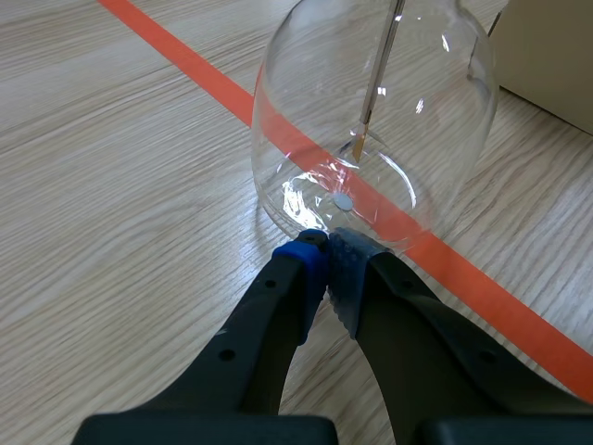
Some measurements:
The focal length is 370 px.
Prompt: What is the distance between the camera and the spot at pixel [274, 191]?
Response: roughly 0.166m

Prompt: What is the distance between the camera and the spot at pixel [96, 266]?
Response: roughly 0.161m

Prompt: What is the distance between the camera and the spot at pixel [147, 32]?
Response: roughly 0.273m

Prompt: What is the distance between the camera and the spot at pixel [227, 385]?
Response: roughly 0.060m

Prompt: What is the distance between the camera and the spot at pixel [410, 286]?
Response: roughly 0.092m

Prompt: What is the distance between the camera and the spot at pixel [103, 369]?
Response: roughly 0.137m

